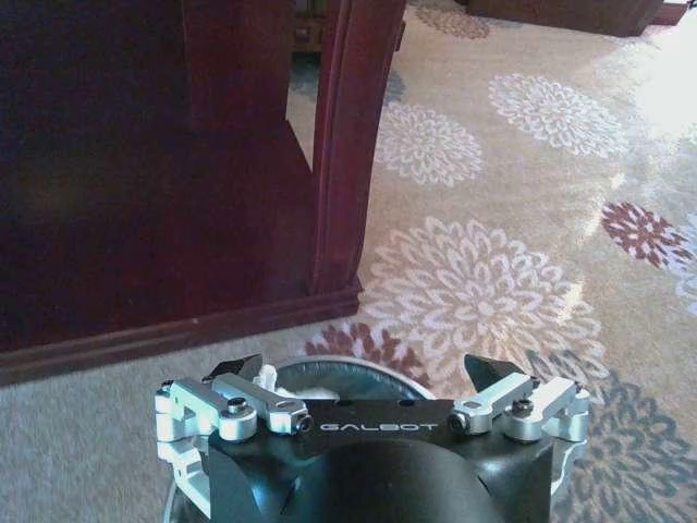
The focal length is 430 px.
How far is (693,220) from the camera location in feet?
3.448

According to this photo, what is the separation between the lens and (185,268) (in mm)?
608

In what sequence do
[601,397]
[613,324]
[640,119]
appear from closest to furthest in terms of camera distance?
[601,397]
[613,324]
[640,119]

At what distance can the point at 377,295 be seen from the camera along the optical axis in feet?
2.405

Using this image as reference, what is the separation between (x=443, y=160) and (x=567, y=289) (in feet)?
1.330

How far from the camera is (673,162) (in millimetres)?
1221

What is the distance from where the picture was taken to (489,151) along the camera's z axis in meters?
1.078

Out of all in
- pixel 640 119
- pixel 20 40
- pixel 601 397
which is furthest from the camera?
pixel 640 119

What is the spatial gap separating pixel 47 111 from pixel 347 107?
20.87 inches

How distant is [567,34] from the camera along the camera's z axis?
68.63 inches

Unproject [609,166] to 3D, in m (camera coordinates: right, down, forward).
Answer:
(0.720, -0.266, 1.142)

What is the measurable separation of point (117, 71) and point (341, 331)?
549mm

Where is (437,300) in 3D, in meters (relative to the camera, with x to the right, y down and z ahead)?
(0.165, 0.063, 0.750)

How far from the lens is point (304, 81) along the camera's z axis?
1.126m

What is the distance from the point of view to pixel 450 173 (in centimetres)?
99.1

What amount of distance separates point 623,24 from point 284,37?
5.933ft

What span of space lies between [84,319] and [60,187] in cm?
24.6

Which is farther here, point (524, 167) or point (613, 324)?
point (524, 167)

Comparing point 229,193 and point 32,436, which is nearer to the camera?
point 32,436

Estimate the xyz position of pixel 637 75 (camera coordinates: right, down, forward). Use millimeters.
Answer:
(1113, -714, 1593)

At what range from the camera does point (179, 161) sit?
732mm

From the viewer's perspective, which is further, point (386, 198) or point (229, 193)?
point (386, 198)

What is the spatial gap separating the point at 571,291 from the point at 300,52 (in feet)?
2.918
